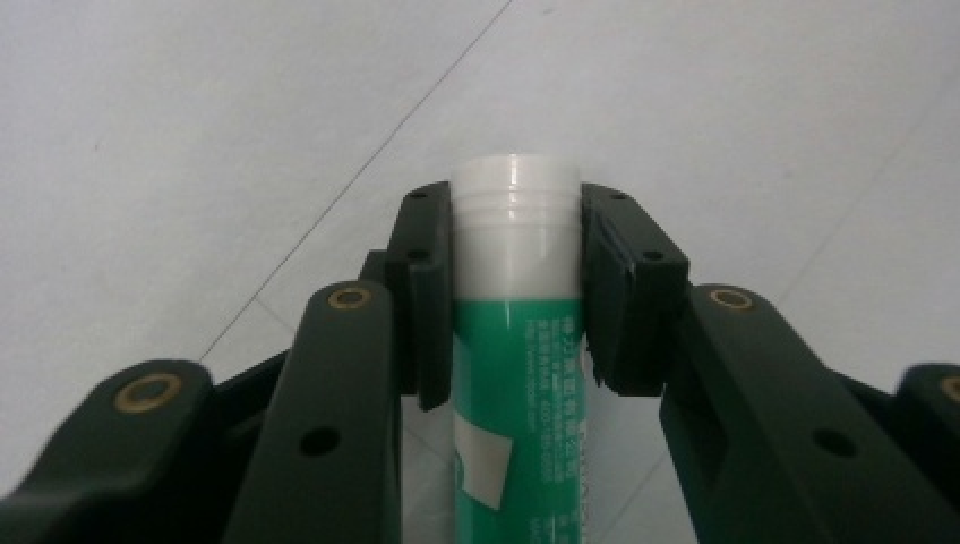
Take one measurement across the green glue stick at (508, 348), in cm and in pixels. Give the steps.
True size ≈ 2.1 cm
Opposite edges: (455, 349), (577, 348)
Size in the image = √((577 - 455)² + (349 - 348)²) = 122 px
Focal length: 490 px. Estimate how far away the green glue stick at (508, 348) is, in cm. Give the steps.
Distance from the camera = focal length · true size / size in the image = 490 · 2.1 / 122 = 8.4 cm
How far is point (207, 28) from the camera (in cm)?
11.8
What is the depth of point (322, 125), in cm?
11.5
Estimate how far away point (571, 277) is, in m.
0.085
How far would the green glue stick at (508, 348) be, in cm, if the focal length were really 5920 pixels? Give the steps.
Distance from the camera = focal length · true size / size in the image = 5920 · 2.1 / 122 = 101.9 cm
